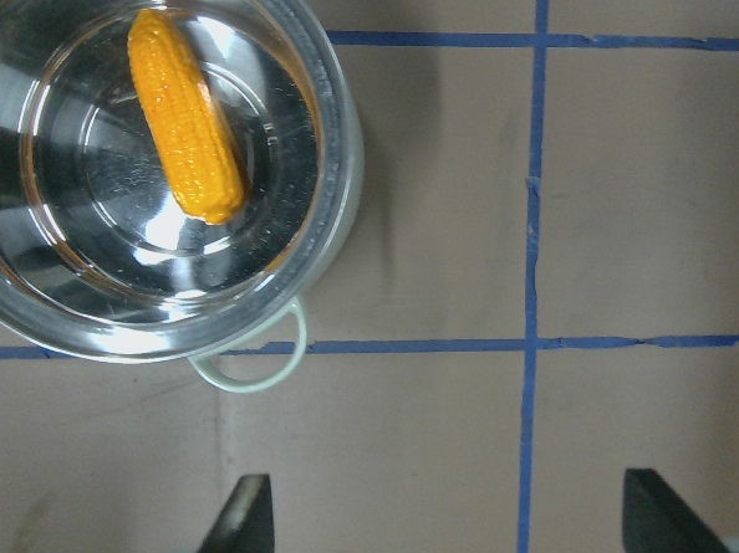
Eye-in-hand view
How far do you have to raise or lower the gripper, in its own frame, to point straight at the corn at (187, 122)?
up by 134mm

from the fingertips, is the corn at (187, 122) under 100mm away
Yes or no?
no

